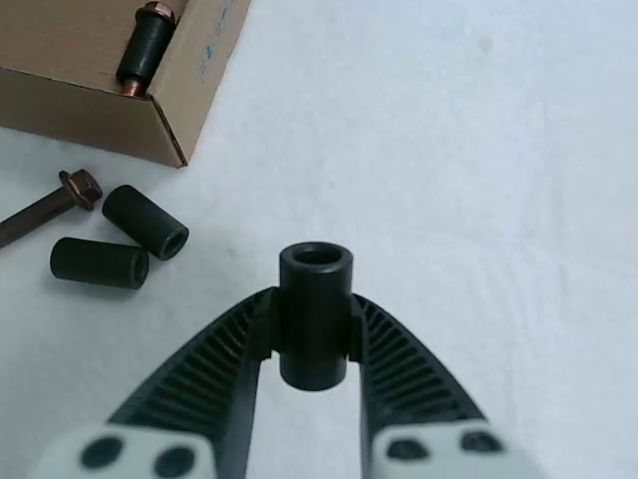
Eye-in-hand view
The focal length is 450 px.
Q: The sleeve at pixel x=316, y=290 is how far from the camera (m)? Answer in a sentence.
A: The depth of the sleeve at pixel x=316, y=290 is 0.120 metres.
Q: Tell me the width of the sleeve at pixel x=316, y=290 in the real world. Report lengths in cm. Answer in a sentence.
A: The sleeve at pixel x=316, y=290 is roughly 2.4 centimetres across.
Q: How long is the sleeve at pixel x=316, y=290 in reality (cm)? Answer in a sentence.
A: Tip to tip, the sleeve at pixel x=316, y=290 measures about 4.3 centimetres.
